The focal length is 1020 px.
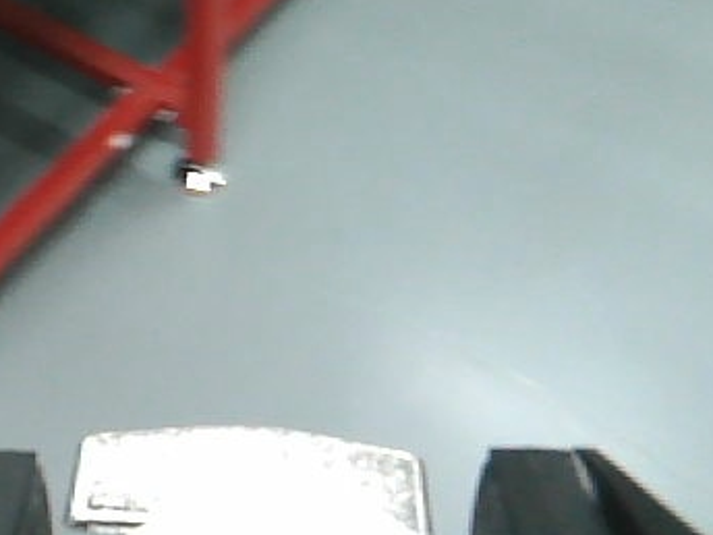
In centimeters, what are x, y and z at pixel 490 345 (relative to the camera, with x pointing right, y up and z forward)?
(17.6, -10.3, 139.4)

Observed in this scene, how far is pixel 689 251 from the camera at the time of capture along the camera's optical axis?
5.061ft

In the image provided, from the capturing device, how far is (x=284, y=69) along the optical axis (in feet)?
5.560

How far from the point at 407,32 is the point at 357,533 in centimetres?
175.3

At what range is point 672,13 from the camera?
1.922m

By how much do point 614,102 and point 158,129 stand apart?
748 millimetres

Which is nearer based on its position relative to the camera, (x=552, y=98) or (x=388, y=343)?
(x=388, y=343)

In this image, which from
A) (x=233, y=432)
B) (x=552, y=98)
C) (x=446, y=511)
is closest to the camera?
(x=233, y=432)

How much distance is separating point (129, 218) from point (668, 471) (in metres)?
0.786

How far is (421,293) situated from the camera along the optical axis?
56.23 inches

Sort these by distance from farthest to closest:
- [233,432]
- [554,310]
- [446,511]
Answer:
[554,310] > [446,511] > [233,432]

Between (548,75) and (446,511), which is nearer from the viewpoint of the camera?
(446,511)

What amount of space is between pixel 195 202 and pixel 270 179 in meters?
0.118

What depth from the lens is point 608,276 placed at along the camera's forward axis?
4.892 feet

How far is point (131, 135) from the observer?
1.519 m

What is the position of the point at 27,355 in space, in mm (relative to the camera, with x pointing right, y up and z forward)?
(-417, -113, 1277)

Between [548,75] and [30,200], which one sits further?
[548,75]

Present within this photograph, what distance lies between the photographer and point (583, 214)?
156.0 cm

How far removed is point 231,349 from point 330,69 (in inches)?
23.10

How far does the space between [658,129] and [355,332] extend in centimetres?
66.3

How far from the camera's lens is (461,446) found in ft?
4.255

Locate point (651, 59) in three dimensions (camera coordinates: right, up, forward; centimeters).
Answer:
(50.4, 36.0, 182.0)

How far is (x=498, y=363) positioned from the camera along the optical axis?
137.7cm
